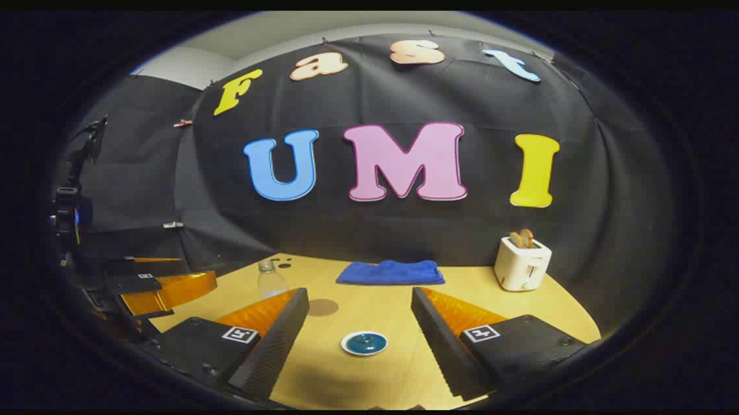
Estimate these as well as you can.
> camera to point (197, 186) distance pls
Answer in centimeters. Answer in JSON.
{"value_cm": 74.6}
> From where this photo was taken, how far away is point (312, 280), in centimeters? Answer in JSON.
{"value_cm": 63.8}
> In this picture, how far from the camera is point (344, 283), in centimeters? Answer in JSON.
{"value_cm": 62.4}
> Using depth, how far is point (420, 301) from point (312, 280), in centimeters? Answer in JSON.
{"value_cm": 59.8}
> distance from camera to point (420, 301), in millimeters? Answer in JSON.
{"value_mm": 123}
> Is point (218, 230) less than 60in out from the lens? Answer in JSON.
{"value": true}
